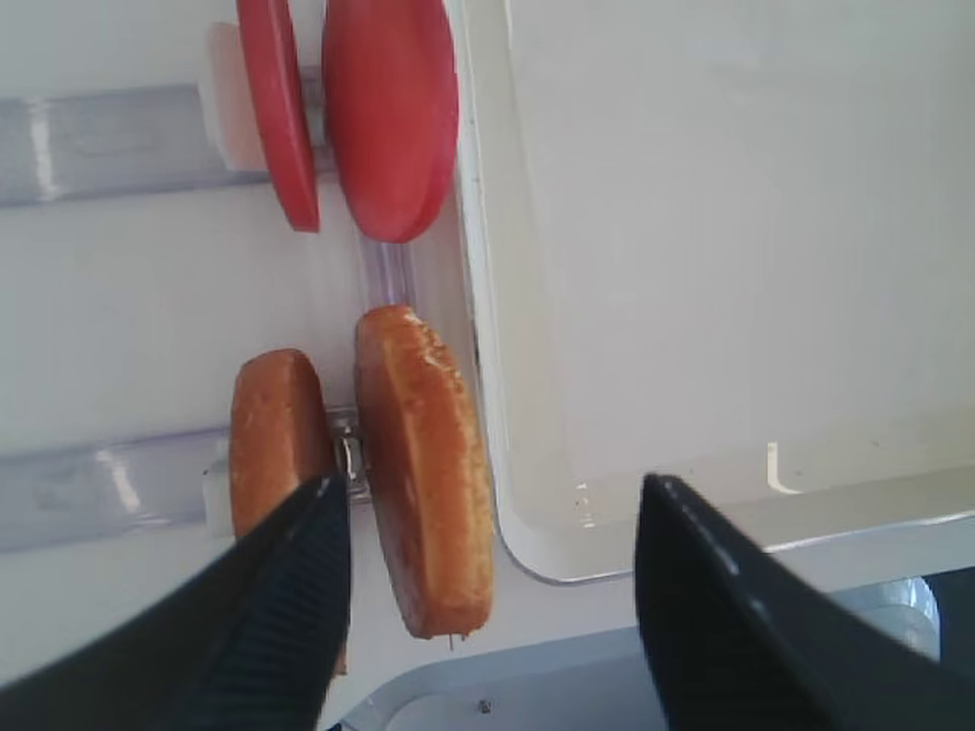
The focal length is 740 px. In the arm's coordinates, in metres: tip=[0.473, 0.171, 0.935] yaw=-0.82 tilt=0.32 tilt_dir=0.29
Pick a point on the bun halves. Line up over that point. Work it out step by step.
Bun halves: pixel (424, 465)
Going straight down, the gripper lands at: (456, 428)
Gap right in the image ≈ -0.008 m
Gap up in the image ≈ -0.008 m
Image right, in the arm's axes = (cos(yaw), sin(yaw)) = (cos(-0.82), sin(-0.82)) = (0.682, -0.731)
Image up, in the arm's axes = (-sin(yaw), cos(yaw)) = (0.731, 0.682)
Move = gap right * image right + gap up * image up = -0.008 * (0.682, -0.731) + (-0.008) * (0.731, 0.682) = (-0.011, 0.000) m
Target = tip + move = (0.473, 0.171) + (-0.011, 0.000) = (0.462, 0.171) m
Length of the move = sqrt((-0.011)^2 + 0.000^2) = 0.011 m
Lined up before the move (within 0.02 m)? 0.011 < 0.02, so yes
